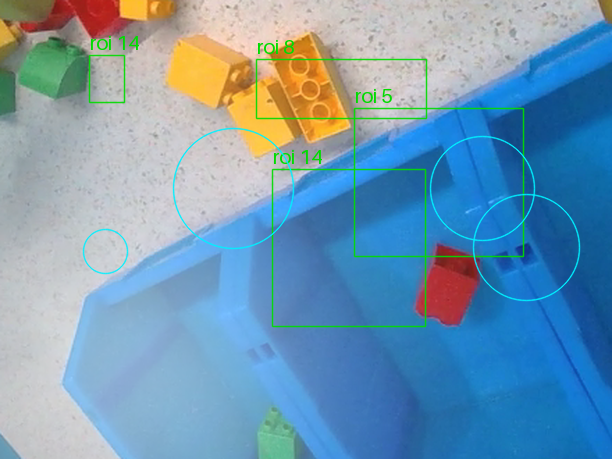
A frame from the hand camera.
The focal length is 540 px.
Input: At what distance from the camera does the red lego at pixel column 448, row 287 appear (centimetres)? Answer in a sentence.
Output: I'd say 34.9cm.
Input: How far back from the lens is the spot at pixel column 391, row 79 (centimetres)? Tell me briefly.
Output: Around 34.0cm.
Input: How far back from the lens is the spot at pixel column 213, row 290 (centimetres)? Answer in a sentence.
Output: It's 44.9cm away.
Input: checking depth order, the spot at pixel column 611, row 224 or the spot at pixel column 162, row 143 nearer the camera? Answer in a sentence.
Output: That would be the spot at pixel column 611, row 224.
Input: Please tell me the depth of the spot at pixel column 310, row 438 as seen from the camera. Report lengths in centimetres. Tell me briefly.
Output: Around 33.2cm.
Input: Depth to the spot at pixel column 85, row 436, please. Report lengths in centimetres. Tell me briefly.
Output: Looks like 58.3cm.
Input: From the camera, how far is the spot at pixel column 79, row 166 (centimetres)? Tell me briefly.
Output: Approximately 44.2cm.
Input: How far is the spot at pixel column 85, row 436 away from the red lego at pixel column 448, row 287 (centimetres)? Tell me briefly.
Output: Roughly 43.1cm.
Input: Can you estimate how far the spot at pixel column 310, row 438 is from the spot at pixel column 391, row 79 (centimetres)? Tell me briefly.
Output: Roughly 22.6cm.
